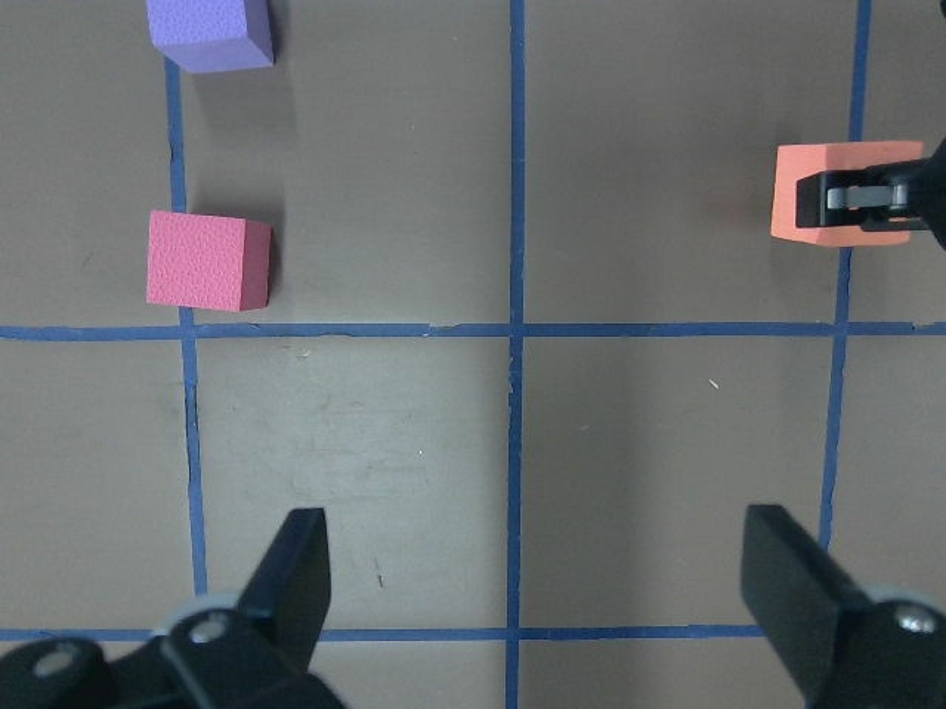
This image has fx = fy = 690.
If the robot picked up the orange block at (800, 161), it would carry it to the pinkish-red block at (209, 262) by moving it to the left in the frame.
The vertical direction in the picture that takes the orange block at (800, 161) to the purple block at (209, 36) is up.
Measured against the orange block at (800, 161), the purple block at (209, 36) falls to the left in the image.
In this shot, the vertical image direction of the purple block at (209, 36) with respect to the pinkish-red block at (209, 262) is up.
